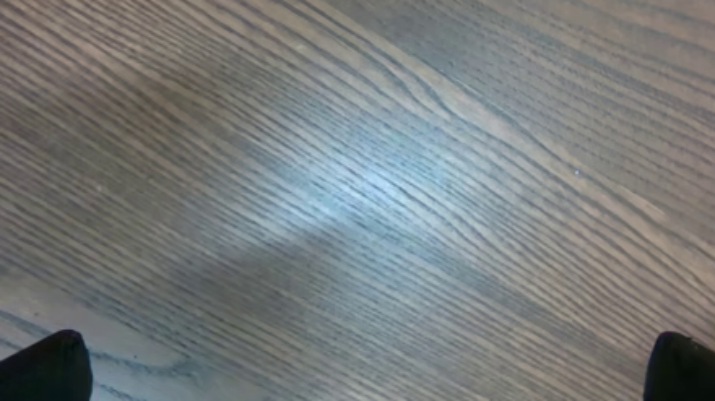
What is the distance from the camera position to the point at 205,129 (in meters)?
0.219

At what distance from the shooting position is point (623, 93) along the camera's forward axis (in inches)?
10.32

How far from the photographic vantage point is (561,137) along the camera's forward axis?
0.255 meters

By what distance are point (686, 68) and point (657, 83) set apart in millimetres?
20

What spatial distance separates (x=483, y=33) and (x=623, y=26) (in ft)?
0.256

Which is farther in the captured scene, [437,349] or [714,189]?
[714,189]

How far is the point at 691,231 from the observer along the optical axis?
0.272 meters

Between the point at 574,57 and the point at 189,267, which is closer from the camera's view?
the point at 189,267

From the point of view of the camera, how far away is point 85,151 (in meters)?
0.209

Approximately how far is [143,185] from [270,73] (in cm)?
7.0

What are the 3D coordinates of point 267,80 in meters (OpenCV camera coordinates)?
(-0.039, -0.051, 0.224)

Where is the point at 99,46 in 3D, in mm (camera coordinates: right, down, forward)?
(-104, -62, 209)

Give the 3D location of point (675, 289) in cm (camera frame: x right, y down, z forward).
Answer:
(16.3, 4.6, 27.0)

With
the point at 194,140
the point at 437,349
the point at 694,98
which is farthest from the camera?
the point at 694,98

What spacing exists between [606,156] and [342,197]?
0.136m

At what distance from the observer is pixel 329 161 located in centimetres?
23.0

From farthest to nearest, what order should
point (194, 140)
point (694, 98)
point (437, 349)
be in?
point (694, 98) > point (437, 349) > point (194, 140)

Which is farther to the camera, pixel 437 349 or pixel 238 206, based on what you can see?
pixel 437 349

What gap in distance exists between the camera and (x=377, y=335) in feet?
0.775

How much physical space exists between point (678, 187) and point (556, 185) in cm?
7.2

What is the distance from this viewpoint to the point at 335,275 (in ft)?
0.760

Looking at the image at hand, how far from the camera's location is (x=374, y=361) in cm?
23.6

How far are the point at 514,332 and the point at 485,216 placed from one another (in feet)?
0.185
